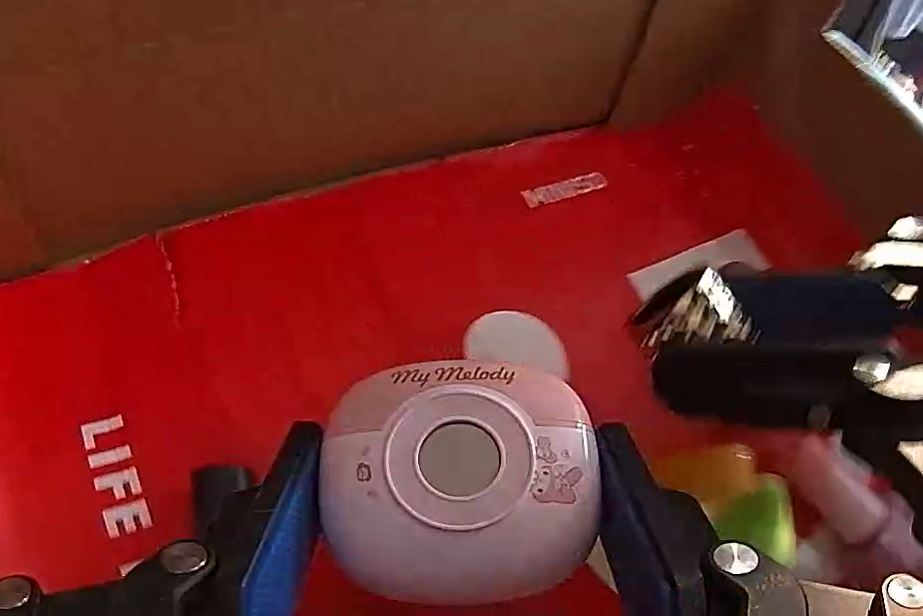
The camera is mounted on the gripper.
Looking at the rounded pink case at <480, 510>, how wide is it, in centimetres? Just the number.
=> 4.8
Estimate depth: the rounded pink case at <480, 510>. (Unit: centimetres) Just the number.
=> 9.5
